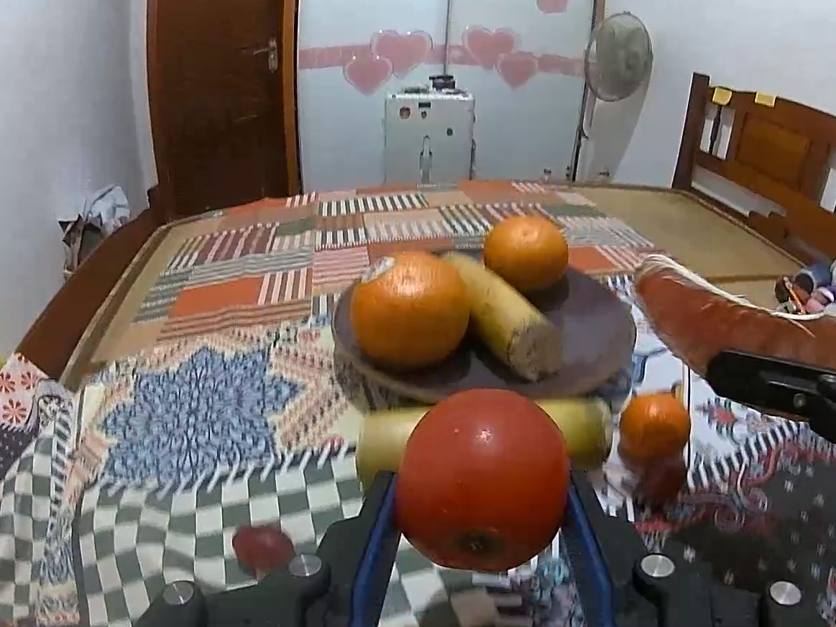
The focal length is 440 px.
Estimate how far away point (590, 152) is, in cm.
203.6
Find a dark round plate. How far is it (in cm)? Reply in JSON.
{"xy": [596, 323], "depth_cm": 29.5}
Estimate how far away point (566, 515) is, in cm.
10.7
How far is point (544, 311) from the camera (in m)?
0.315
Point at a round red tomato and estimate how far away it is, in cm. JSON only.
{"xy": [484, 472], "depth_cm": 9.6}
